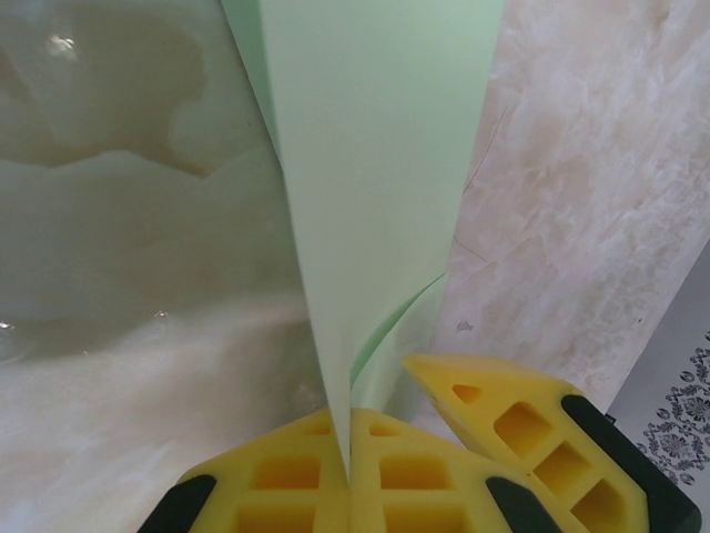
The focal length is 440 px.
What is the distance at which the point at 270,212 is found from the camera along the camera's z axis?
0.104 meters

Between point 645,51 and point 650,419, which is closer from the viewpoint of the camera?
point 645,51

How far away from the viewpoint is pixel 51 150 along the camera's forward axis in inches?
2.80

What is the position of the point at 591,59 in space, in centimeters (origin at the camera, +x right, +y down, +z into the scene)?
(9.1, -7.9, 16.2)

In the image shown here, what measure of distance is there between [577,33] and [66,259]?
16.8 cm

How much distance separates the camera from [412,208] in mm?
136

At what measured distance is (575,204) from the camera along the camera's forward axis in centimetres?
20.9

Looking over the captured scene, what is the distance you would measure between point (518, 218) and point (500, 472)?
0.135m

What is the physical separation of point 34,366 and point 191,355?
0.032m

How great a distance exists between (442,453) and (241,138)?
71 mm

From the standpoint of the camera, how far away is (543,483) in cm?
8.6

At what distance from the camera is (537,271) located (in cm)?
21.6

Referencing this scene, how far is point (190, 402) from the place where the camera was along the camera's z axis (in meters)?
0.114

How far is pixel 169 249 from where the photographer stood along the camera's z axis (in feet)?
0.301

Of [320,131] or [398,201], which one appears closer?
[320,131]

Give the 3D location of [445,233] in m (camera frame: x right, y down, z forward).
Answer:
(0.034, -0.013, 0.152)

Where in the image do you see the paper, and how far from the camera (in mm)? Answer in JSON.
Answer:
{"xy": [377, 167], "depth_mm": 120}

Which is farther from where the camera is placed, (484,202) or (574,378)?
(574,378)
